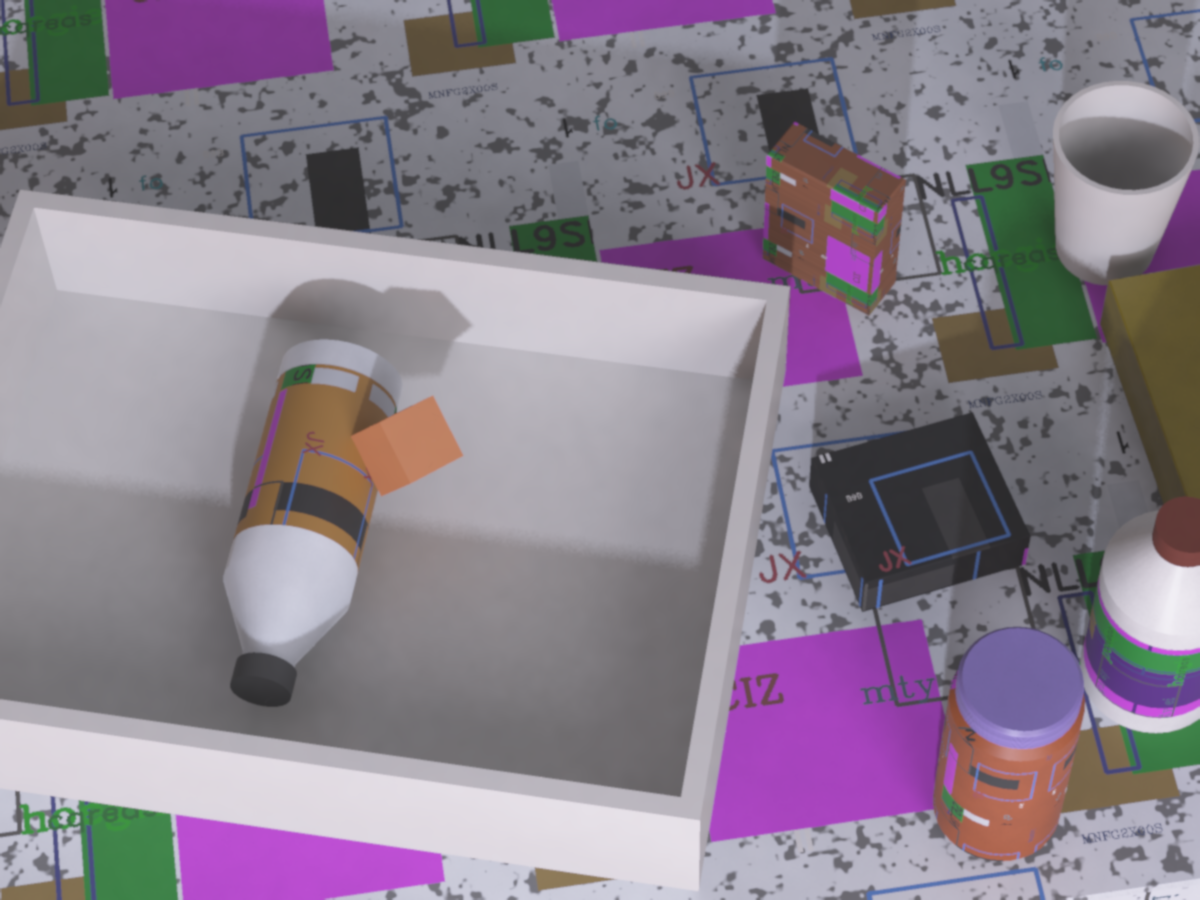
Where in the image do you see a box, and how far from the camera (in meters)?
(918,511), 1.543 meters

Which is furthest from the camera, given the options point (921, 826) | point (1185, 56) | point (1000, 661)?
point (1185, 56)

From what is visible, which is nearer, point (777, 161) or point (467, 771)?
point (467, 771)

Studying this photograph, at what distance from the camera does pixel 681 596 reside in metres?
1.549

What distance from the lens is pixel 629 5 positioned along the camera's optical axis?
1.763m

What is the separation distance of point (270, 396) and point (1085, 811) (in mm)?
470

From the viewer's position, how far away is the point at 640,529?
61.82 inches

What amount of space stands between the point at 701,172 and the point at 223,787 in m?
0.454

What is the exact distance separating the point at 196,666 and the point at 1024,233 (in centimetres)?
50.0

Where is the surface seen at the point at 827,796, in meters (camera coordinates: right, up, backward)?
(0.109, -0.166, -1.490)

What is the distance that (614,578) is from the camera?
61.22 inches

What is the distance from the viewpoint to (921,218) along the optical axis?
1.677 metres

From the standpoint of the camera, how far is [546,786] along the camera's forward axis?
1.413 m

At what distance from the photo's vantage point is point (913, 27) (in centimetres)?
175.0

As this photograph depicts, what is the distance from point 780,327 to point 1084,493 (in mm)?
180

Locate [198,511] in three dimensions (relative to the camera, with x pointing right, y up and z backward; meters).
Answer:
(-0.204, -0.031, -1.581)

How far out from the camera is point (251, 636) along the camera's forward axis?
1491 millimetres

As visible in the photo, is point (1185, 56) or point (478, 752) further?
point (1185, 56)

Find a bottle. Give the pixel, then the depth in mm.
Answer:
(304, 511), 1506 mm
